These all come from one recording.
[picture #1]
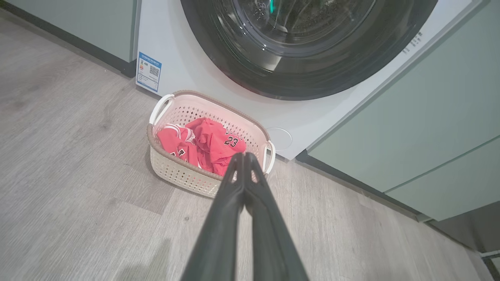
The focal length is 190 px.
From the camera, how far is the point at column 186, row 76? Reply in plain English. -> 564 mm, roughly.
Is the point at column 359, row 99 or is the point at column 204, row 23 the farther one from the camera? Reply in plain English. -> The point at column 359, row 99, by depth.
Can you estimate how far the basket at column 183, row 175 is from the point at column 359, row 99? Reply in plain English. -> About 506 mm, straight-line.
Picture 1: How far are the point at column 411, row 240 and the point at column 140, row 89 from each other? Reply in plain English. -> ~1337 mm
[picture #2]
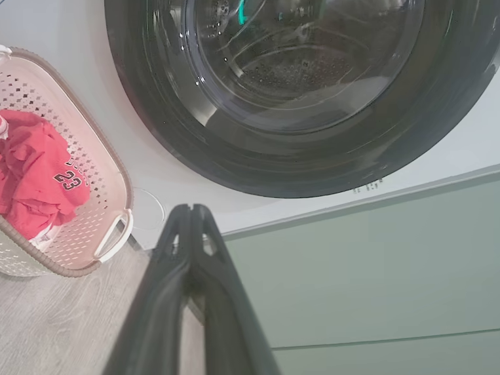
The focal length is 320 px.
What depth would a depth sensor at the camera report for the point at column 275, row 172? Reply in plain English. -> 529 mm, roughly.
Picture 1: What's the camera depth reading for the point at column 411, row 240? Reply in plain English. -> That's 875 mm.
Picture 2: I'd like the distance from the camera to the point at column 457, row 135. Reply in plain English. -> Estimated at 510 mm.
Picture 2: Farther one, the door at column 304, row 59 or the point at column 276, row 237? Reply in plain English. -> The more distant is the point at column 276, row 237.
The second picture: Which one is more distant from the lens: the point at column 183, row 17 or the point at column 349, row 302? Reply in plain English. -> The point at column 349, row 302 is more distant.
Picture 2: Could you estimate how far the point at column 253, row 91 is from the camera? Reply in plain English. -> About 524 mm.
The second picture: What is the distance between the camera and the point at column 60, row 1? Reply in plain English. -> 446 mm or so.
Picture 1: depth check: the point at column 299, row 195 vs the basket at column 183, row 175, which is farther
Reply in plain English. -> The point at column 299, row 195 is further.
